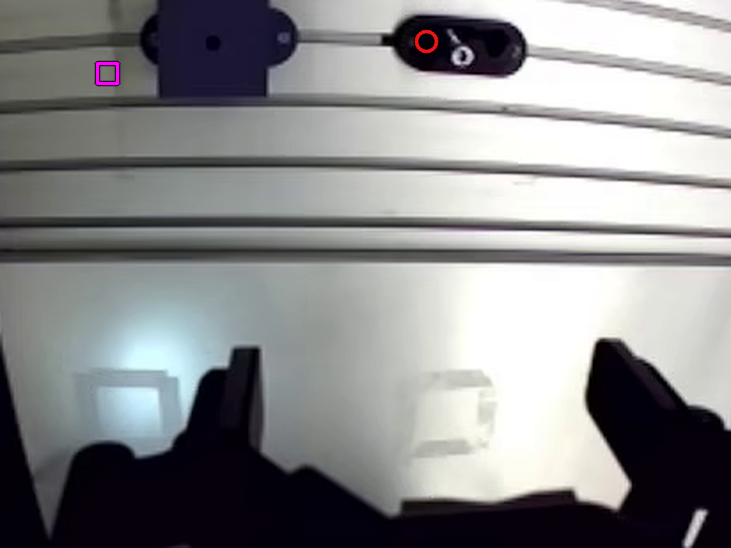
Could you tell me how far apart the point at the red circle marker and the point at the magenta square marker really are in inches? 9.7 in
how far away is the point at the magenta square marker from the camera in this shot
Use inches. 19.1 in
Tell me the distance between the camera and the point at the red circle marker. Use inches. 19.6 in
